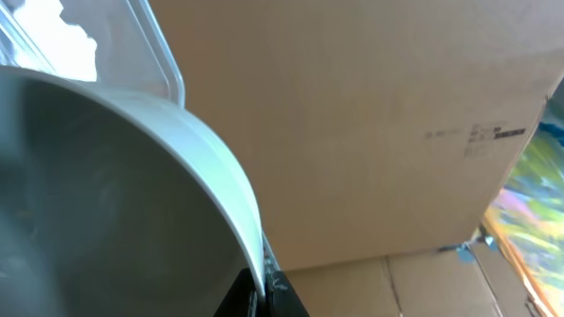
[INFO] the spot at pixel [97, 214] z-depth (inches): 5.6
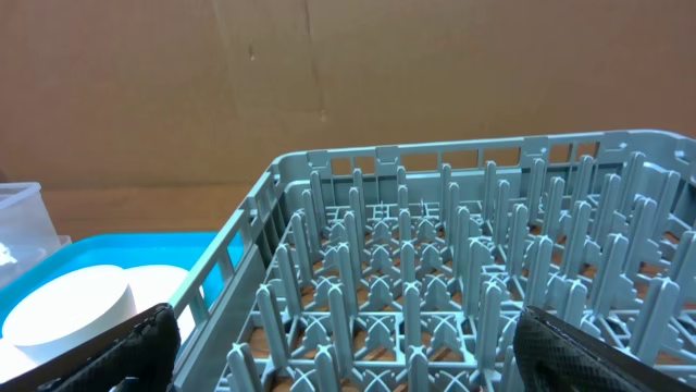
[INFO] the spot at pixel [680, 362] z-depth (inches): 10.5
